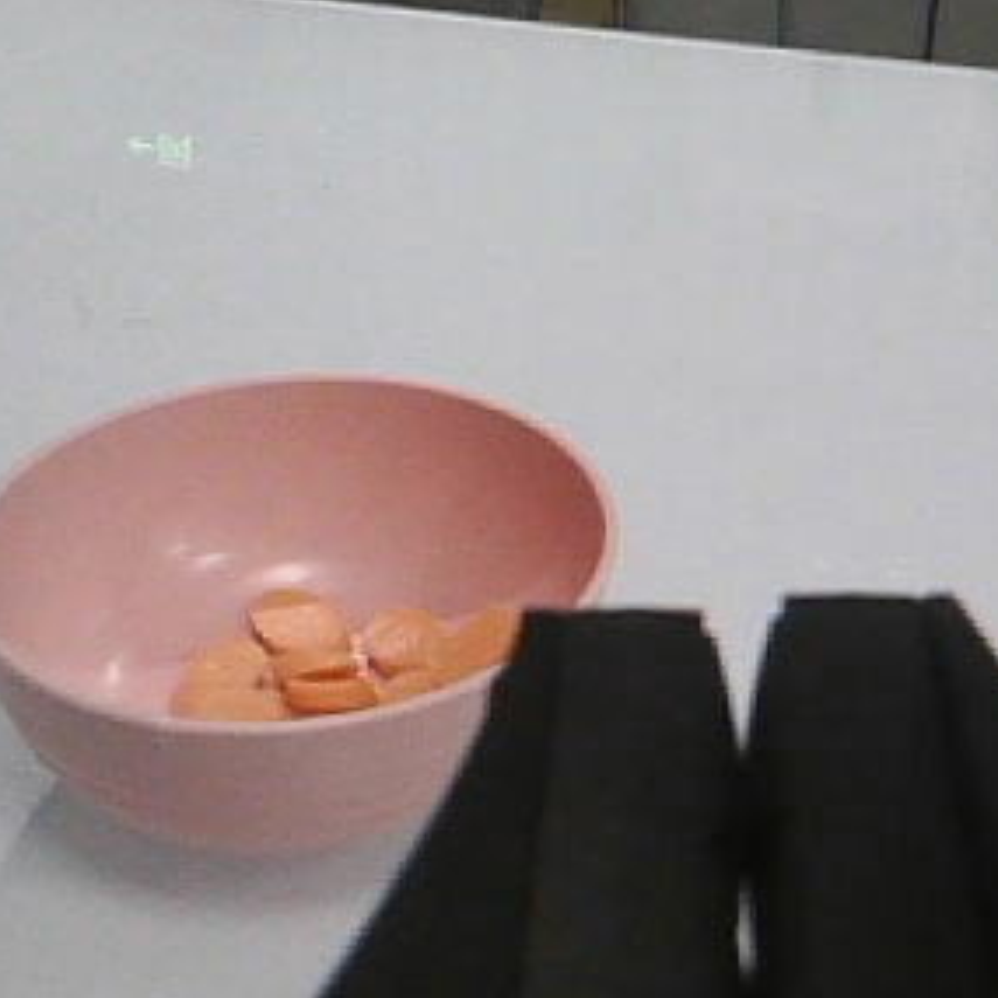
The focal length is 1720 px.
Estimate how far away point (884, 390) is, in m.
0.57
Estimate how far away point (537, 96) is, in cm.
82.7
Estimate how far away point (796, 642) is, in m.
0.11
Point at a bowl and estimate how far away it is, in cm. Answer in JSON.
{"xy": [124, 548], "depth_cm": 40.1}
